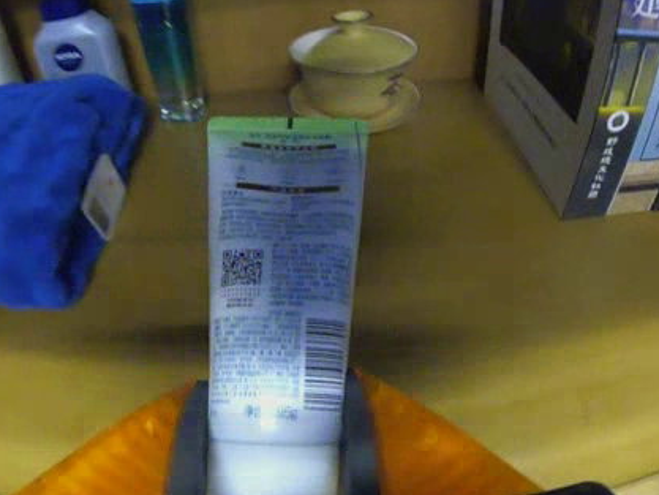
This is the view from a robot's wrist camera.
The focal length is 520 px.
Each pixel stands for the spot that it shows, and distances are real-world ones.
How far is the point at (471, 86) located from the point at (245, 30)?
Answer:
about 7.7 inches
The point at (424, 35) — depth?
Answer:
about 15.0 inches
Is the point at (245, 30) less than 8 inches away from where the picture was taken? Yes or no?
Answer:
no
